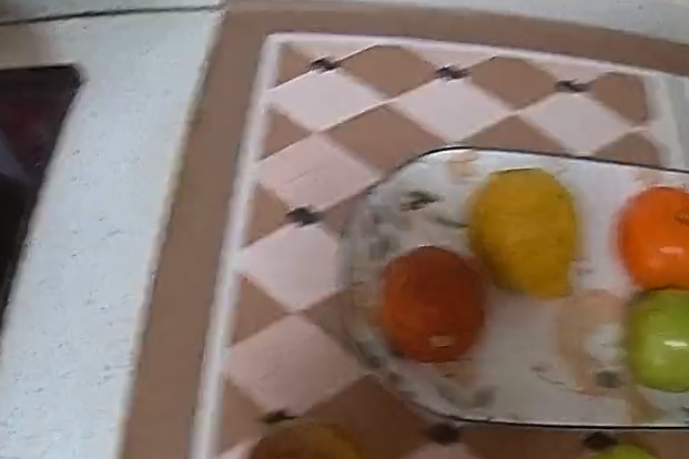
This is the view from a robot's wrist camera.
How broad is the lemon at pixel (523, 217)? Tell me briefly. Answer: The lemon at pixel (523, 217) measures 0.053 metres across.
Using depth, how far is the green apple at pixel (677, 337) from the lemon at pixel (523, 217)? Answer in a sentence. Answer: Going straight from the green apple at pixel (677, 337) to the lemon at pixel (523, 217) covers 0.095 metres.
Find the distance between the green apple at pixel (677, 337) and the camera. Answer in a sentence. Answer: The range from the camera to the green apple at pixel (677, 337) is 0.300 metres.
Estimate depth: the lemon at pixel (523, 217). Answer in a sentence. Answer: In camera coordinates, the lemon at pixel (523, 217) has a depth of 0.312 metres.
